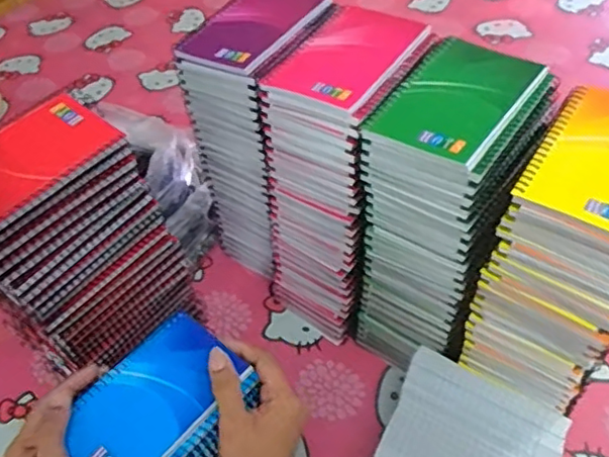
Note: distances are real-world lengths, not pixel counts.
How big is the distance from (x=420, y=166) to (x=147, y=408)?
0.858ft

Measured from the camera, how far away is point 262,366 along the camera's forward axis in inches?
17.95

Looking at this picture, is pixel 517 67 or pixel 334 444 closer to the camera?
pixel 517 67

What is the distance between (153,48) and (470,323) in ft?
2.485

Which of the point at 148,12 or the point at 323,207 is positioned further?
the point at 148,12

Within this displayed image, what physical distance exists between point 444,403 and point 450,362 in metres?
0.040

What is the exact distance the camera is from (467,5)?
1.084 metres

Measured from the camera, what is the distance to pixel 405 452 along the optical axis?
48.7 centimetres

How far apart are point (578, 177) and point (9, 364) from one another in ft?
1.916

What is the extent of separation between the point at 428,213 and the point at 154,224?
232 mm

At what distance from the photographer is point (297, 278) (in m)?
0.628

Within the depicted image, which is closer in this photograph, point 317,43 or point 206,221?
point 317,43

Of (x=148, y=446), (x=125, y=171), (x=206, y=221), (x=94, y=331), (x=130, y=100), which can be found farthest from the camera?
(x=130, y=100)

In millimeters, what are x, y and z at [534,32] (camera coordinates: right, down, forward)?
(374, -318, 1006)

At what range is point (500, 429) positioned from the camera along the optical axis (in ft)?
1.627

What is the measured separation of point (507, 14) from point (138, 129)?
68.0cm

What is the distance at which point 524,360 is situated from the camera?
0.479 m

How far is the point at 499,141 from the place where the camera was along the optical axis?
423 mm

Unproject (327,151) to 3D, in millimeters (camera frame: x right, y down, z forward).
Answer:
(18, -61, 484)

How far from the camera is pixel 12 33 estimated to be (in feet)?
3.700

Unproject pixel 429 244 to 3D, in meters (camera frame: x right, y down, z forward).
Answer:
(0.096, 0.012, 0.473)

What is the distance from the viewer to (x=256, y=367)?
1.497 feet

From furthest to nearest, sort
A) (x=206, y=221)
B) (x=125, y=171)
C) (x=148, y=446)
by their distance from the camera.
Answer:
1. (x=206, y=221)
2. (x=125, y=171)
3. (x=148, y=446)
